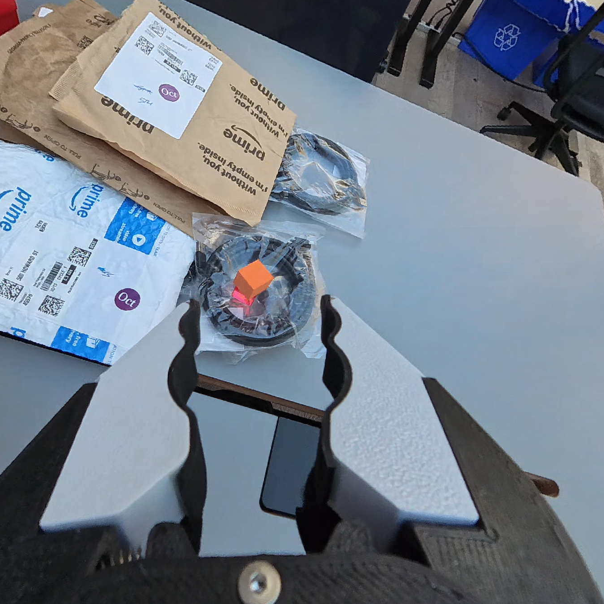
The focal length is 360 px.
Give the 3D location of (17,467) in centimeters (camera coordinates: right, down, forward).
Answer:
(-5.6, 3.3, 6.2)

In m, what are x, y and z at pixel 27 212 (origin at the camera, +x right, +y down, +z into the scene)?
(-0.282, -0.089, 0.349)

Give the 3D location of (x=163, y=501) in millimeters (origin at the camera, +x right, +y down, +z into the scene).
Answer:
(-26, 38, 62)

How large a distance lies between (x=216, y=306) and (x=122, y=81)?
0.285 meters

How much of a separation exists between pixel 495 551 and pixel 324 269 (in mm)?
438

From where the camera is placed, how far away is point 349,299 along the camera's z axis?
48.3 cm

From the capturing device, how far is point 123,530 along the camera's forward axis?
0.184 feet

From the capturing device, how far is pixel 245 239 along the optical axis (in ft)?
1.369

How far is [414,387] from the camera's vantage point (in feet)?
0.302

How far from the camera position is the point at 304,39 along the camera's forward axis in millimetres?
748

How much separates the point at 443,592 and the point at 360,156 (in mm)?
604

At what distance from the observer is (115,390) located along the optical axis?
0.273 feet

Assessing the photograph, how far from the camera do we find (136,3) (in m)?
0.461

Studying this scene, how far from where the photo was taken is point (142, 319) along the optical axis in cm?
34.9

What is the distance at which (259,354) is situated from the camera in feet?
1.337
